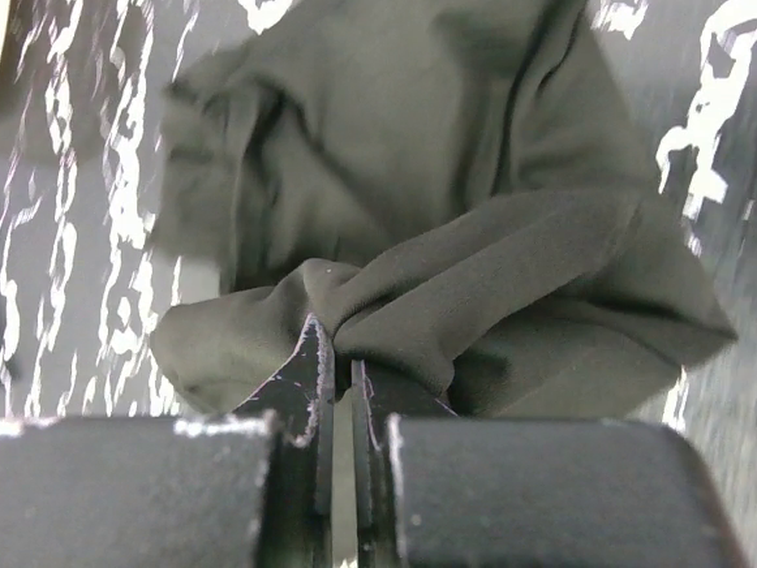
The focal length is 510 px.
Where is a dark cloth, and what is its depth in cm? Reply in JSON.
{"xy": [416, 164], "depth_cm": 24.3}
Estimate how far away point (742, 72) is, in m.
0.211
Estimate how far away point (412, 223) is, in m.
0.245
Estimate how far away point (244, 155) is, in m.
0.272
